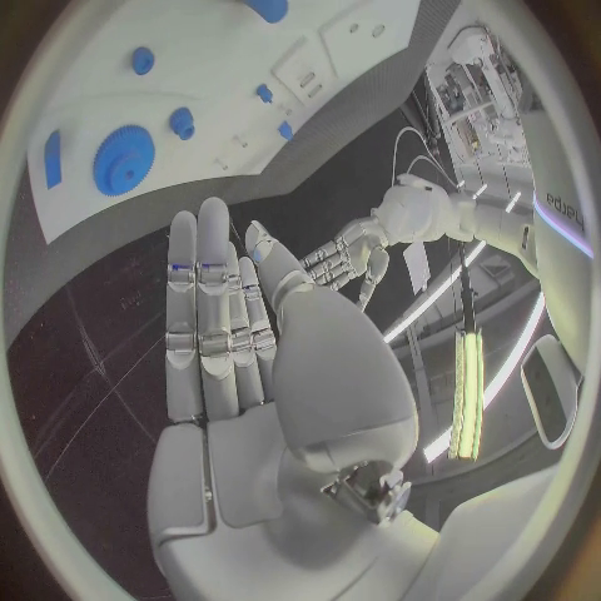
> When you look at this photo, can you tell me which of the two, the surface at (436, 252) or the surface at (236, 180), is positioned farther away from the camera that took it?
surface at (436, 252)
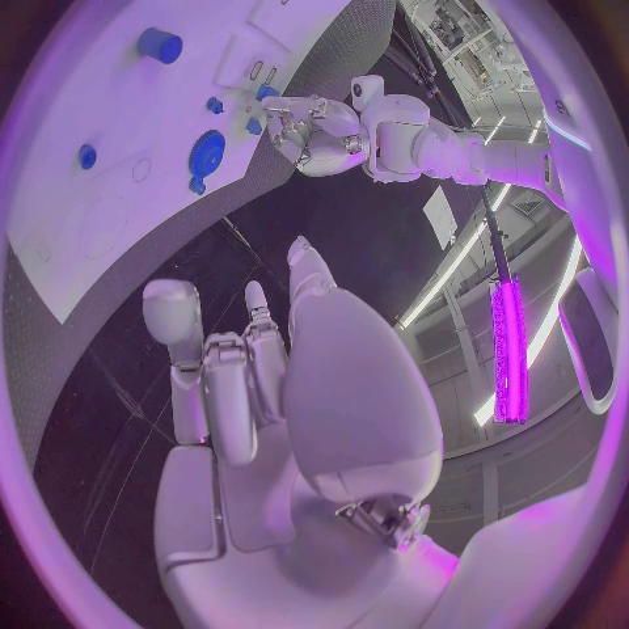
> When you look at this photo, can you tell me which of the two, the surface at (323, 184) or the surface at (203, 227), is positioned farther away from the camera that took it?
surface at (323, 184)
